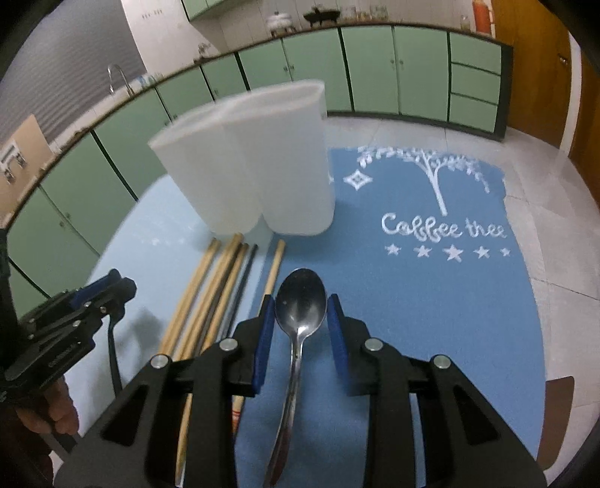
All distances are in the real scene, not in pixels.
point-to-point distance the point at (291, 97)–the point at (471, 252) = 204 millimetres
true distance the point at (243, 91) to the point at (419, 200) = 2074 millimetres
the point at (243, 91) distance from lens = 1676 millimetres
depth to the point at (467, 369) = 109 millimetres
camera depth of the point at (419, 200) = 211 millimetres
